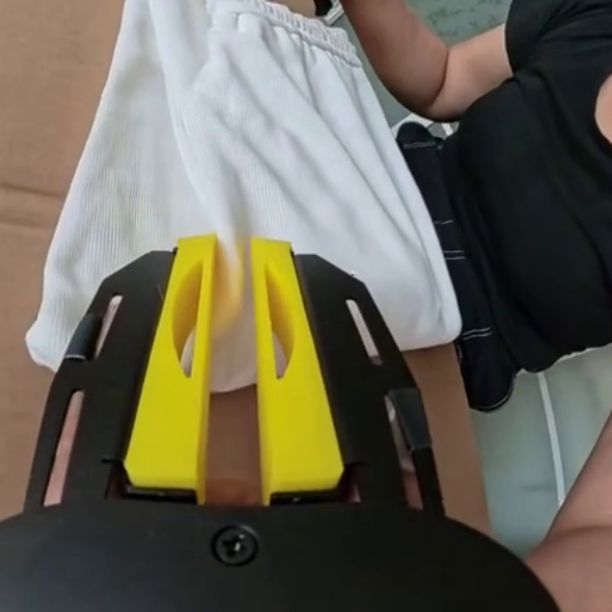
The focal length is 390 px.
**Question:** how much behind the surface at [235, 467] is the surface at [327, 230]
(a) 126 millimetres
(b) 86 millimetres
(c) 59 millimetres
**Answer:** (c) 59 millimetres

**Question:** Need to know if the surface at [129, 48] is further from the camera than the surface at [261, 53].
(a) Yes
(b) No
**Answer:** (b) No

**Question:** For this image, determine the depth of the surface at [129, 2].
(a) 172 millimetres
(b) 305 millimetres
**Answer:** (b) 305 millimetres

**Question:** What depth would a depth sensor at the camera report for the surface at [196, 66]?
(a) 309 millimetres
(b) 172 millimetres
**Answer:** (a) 309 millimetres

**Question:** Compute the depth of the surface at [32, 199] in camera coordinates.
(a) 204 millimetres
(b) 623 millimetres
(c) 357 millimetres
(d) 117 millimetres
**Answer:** (a) 204 millimetres

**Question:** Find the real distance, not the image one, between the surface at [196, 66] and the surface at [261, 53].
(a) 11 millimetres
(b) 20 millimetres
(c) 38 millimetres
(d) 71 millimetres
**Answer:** (d) 71 millimetres

